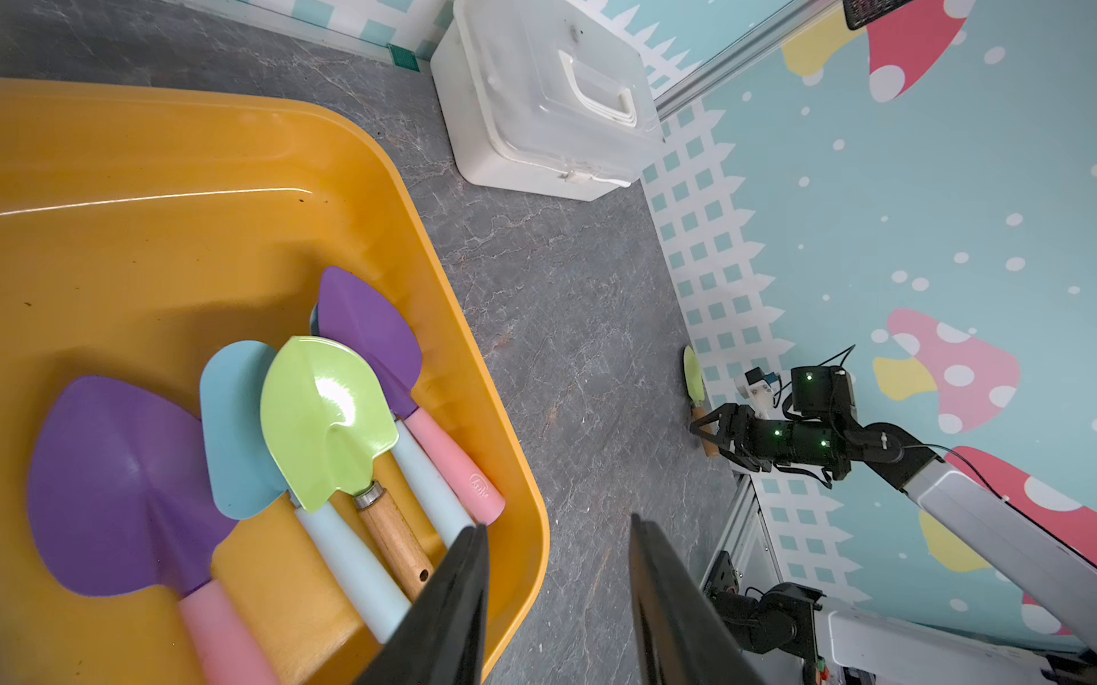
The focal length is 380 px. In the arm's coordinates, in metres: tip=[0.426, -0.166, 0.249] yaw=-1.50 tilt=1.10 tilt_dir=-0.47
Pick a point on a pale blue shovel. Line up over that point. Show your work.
Pale blue shovel: at (245, 476)
Where the gripper would land: (301, 523)
Error right in the picture ≈ -0.035 m
Error up in the picture ≈ 0.024 m
Picture right, in the arm's axes = (cos(yaw), sin(yaw)) = (cos(-1.50), sin(-1.50)) = (0.071, -0.997)
Picture up, in the arm's axes = (-sin(yaw), cos(yaw)) = (0.997, 0.071)
Move = error right × picture right + error up × picture up = -0.035 × (0.071, -0.997) + 0.024 × (0.997, 0.071) = (0.021, 0.037) m
Goal = tip + move = (0.426, -0.166) + (0.021, 0.037) = (0.447, -0.129) m
Length of the move = √(0.021² + 0.037²) = 0.043 m
Lined up to begin with (within 0.02 m)? 0.043 ≥ 0.02, so no
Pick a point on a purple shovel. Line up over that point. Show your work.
Purple shovel: at (131, 526)
Where the gripper would land: (301, 523)
Error right in the picture ≈ -0.075 m
Error up in the picture ≈ 0.000 m
Picture right, in the arm's axes = (cos(yaw), sin(yaw)) = (cos(-1.50), sin(-1.50)) = (0.071, -0.997)
Picture up, in the arm's axes = (-sin(yaw), cos(yaw)) = (0.997, 0.071)
Move = error right × picture right + error up × picture up = -0.075 × (0.071, -0.997) + 0.000 × (0.997, 0.071) = (-0.005, 0.075) m
Goal = tip + move = (0.426, -0.166) + (-0.005, 0.075) = (0.421, -0.091) m
Length of the move = √((-0.005)² + 0.075²) = 0.075 m
Lined up to begin with (within 0.02 m)? 0.075 ≥ 0.02, so no
